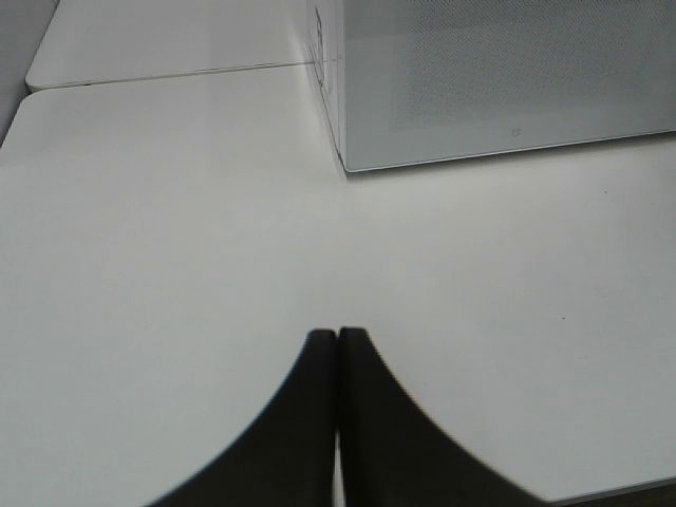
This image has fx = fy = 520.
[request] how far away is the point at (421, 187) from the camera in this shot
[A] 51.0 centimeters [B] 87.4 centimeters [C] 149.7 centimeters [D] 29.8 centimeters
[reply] A
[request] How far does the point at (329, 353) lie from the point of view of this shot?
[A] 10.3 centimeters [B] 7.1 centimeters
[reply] A
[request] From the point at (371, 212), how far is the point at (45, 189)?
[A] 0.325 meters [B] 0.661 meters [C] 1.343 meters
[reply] A
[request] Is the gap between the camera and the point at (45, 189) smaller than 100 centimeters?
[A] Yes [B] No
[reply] A
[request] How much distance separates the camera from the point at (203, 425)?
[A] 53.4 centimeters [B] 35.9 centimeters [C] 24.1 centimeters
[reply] B
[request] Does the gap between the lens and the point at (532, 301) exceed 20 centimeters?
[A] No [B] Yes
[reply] B
